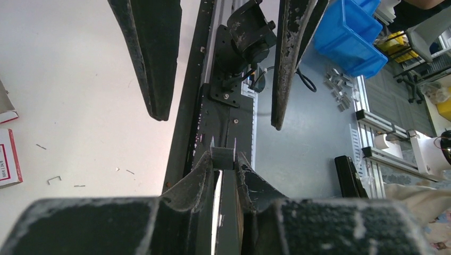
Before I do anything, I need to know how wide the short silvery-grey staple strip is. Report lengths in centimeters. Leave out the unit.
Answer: 1.3
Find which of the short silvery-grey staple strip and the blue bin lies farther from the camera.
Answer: blue bin
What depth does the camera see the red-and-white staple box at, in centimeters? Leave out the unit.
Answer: 26.1
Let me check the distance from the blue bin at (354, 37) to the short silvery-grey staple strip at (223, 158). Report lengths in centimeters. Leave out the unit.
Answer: 68.1
